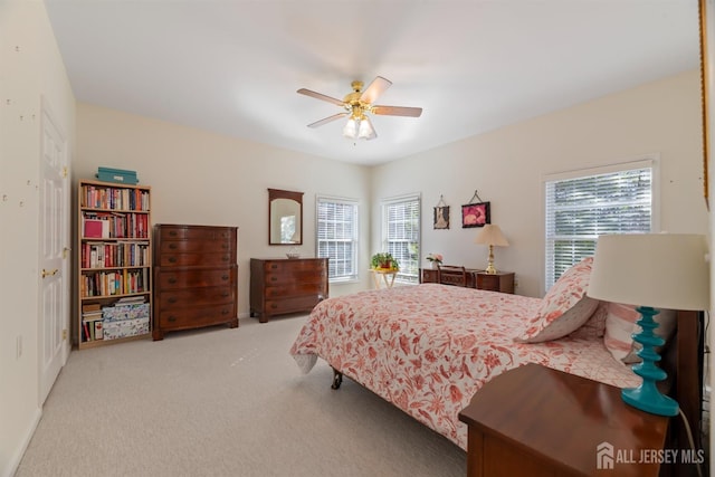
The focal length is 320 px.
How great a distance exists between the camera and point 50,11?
217cm

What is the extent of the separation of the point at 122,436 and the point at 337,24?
3.02 meters

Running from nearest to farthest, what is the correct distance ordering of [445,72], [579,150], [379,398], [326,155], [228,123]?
1. [379,398]
2. [445,72]
3. [579,150]
4. [228,123]
5. [326,155]

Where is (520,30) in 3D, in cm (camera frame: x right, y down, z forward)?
(118, -151, 229)

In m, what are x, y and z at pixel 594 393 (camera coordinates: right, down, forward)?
(0.80, 0.53, 1.07)

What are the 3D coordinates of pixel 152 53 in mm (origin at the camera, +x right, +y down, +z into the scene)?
(-1695, -1533, 2607)

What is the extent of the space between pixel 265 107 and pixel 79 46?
1590 mm

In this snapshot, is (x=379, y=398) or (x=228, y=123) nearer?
(x=379, y=398)

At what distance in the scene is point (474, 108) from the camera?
3.60 meters

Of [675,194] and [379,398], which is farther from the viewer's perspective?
[675,194]

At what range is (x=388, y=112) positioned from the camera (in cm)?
300

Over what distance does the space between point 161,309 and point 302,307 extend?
187 centimetres

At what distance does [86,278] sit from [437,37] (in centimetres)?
414

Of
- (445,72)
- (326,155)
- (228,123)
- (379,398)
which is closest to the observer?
(379,398)

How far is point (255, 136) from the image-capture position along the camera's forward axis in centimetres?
464

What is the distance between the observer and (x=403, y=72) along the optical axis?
283 centimetres

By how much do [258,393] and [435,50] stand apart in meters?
3.04

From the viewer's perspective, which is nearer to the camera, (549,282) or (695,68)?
(695,68)

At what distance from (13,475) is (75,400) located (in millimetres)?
783

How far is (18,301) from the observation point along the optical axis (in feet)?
5.60

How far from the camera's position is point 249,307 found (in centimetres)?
481

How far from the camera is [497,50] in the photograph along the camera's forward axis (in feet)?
8.27

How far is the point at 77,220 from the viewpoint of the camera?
348 cm
